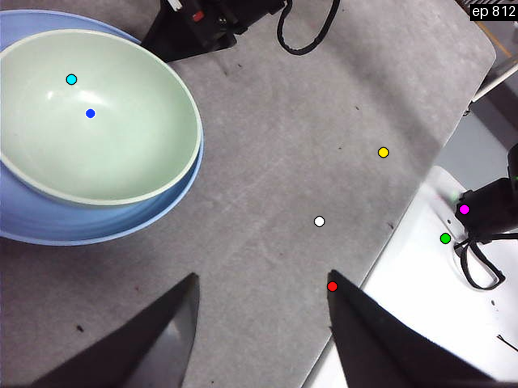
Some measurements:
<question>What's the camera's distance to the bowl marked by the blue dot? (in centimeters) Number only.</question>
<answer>29.1</answer>
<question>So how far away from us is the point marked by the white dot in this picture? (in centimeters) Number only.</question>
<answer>37.1</answer>
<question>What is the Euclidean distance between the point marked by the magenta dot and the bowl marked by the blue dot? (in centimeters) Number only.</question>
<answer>43.9</answer>
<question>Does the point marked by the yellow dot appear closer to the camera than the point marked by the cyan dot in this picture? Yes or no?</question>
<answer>No.</answer>
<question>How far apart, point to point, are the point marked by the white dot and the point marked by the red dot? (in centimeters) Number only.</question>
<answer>26.4</answer>
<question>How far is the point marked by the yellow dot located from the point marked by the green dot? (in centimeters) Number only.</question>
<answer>12.9</answer>
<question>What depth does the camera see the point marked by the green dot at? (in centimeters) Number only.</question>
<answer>44.9</answer>
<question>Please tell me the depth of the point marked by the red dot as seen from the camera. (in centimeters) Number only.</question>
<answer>11.0</answer>
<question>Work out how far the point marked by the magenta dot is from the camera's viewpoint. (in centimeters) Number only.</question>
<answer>47.1</answer>
